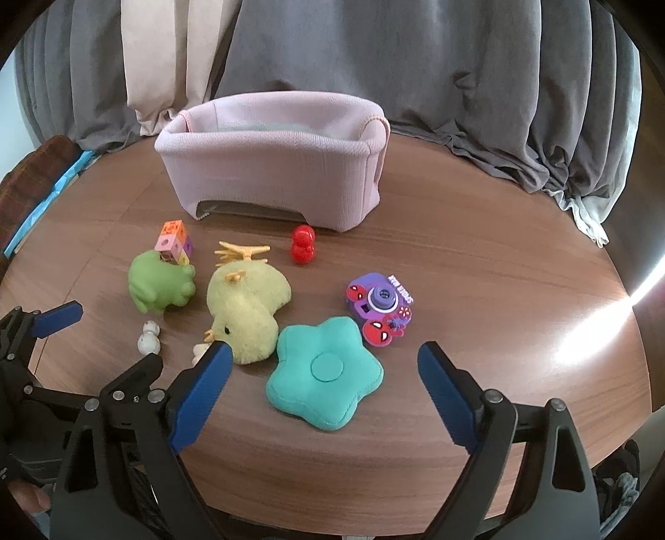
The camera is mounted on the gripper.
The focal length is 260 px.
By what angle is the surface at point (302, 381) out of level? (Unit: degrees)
10
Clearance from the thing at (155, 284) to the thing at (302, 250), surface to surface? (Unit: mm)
88
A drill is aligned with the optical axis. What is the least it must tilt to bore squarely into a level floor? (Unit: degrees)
38
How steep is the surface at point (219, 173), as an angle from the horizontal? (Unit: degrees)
82
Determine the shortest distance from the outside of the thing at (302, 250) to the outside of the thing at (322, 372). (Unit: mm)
69
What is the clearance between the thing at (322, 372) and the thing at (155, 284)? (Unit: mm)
84
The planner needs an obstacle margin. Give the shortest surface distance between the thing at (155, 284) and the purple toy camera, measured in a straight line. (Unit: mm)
124
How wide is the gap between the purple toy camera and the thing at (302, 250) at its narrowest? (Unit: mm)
45
